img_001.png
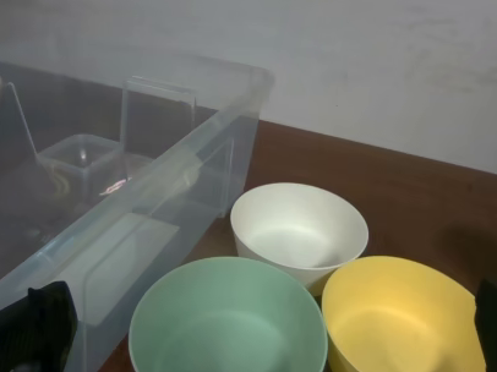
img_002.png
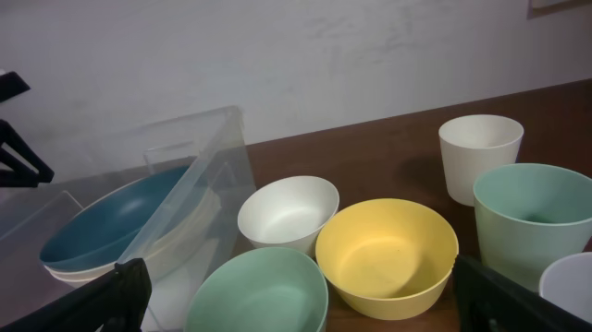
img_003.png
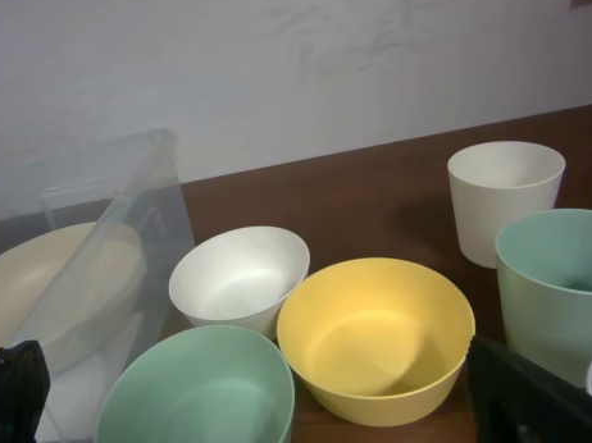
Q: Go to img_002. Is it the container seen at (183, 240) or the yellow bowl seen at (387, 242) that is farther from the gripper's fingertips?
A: the yellow bowl
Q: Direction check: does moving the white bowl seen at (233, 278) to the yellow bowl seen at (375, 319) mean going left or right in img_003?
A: right
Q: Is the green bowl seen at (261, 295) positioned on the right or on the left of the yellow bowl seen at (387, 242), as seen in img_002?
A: left
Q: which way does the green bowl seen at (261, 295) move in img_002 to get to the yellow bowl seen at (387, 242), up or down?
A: up
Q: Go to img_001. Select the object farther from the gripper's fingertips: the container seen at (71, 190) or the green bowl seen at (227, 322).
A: the container
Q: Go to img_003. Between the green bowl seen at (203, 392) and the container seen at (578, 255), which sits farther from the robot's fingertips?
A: the container
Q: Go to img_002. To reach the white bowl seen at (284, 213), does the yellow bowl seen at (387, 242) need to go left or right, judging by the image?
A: left
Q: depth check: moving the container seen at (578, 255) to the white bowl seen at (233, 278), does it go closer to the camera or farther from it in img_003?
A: farther
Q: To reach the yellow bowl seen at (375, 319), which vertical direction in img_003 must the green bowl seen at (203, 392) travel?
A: up
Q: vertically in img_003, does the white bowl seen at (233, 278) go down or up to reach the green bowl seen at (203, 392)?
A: down
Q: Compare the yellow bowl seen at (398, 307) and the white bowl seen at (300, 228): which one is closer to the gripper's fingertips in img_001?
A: the yellow bowl
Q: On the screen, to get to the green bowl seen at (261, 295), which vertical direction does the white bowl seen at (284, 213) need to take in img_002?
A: down
